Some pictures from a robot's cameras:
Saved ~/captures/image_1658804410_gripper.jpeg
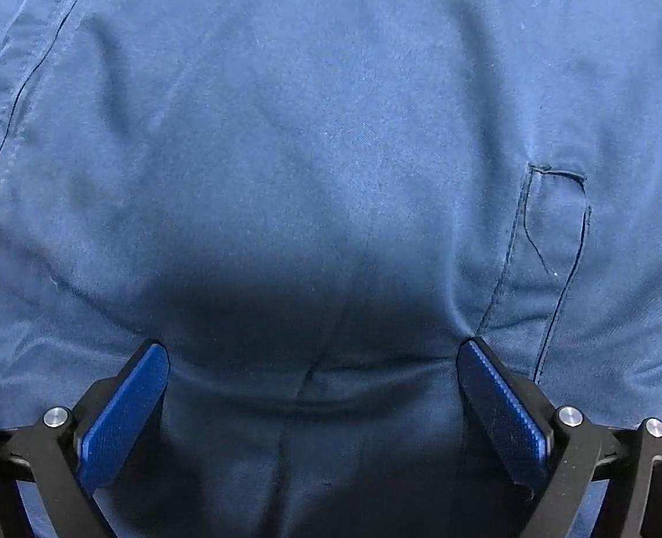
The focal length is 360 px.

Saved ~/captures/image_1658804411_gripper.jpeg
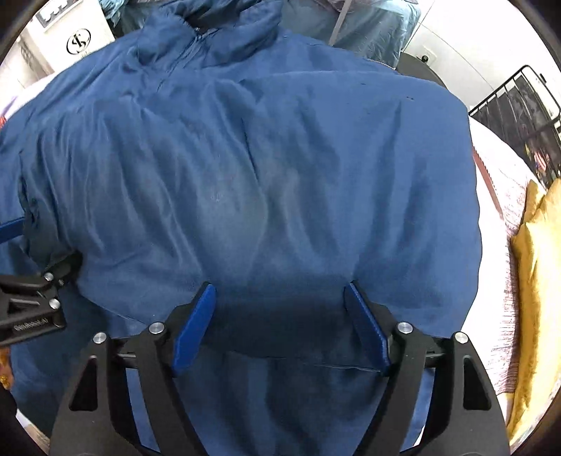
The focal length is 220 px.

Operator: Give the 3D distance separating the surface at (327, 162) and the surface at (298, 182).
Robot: 2.1 centimeters.
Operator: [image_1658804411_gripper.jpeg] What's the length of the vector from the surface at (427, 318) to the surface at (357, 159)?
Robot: 10.5 centimeters.
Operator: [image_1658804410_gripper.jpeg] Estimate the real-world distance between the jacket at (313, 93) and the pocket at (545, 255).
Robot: 9.8 centimeters.
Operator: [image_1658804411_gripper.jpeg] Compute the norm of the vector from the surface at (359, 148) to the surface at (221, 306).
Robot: 12.3 centimeters.
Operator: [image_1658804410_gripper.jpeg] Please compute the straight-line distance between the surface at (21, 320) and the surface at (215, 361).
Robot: 9.8 centimeters.
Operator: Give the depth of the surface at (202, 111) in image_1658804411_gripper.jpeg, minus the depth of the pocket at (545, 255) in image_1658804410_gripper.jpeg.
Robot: 2.1 centimeters.
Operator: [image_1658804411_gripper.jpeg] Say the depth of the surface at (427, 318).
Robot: 9.8 centimeters.
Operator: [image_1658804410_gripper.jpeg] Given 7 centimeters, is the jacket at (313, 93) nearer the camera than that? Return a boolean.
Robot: False
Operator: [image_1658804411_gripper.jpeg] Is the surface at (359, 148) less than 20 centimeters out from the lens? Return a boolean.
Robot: True
